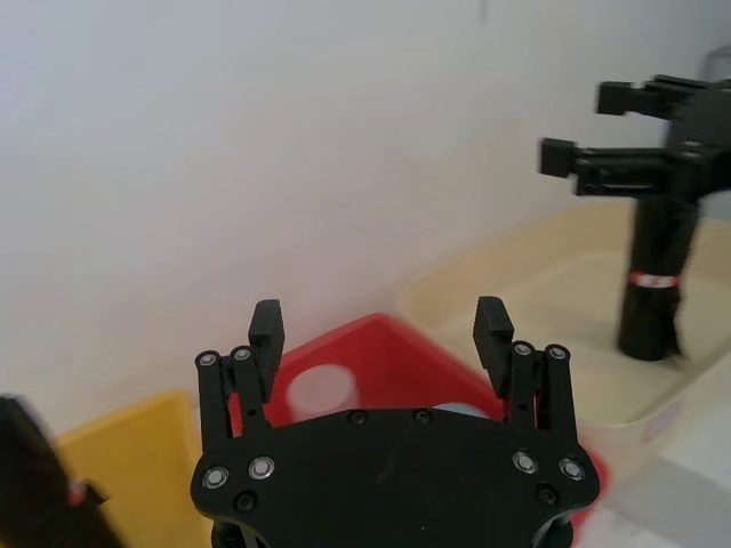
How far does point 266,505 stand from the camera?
0.096 m

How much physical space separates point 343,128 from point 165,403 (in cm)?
29.8

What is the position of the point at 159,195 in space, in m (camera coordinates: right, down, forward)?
(-0.167, -0.065, 0.364)

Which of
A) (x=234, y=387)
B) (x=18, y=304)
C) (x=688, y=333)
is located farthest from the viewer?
(x=688, y=333)

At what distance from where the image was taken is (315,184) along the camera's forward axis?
1.441 ft

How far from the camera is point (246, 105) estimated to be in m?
0.380

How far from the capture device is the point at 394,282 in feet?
1.738

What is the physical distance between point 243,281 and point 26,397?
0.630 ft

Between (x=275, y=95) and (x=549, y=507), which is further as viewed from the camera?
(x=275, y=95)

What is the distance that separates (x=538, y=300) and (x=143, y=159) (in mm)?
482

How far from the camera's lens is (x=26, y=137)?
30.8cm

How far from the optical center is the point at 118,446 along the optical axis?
36.5 centimetres

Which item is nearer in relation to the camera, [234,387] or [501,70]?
[234,387]

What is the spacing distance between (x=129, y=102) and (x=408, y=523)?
0.354 meters

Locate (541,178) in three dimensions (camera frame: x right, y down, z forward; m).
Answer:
(0.242, -0.132, 0.610)

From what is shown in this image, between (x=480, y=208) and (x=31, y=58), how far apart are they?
466mm

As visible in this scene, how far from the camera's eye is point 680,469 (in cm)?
36.6

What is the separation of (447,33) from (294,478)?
47.6 cm

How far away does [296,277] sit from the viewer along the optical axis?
1.496ft

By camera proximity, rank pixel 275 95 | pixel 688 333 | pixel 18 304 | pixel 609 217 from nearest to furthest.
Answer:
1. pixel 18 304
2. pixel 275 95
3. pixel 688 333
4. pixel 609 217

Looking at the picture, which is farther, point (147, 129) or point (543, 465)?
point (147, 129)

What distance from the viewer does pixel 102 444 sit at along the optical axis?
36.1 cm

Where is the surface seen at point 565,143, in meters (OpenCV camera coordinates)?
(0.125, -0.082, 0.278)
